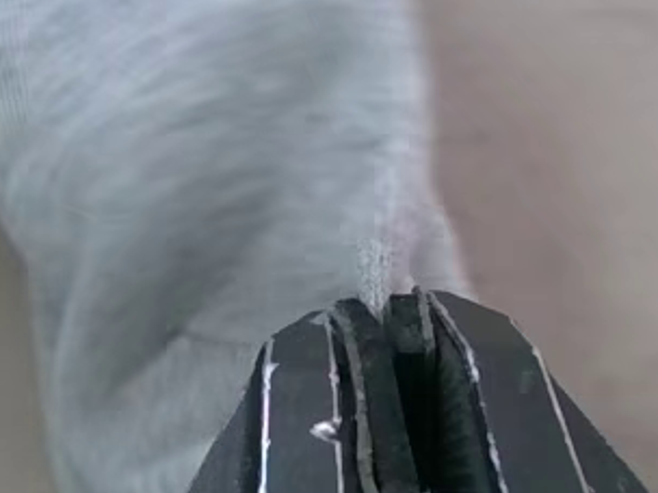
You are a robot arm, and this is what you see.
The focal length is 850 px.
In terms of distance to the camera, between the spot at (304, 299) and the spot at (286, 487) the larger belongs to the spot at (304, 299).
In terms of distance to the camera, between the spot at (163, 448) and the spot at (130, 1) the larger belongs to the spot at (130, 1).
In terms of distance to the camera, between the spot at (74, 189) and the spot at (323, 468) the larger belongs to the spot at (74, 189).
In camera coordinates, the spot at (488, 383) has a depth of 0.074m.
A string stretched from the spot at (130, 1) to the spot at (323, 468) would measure 0.106m.
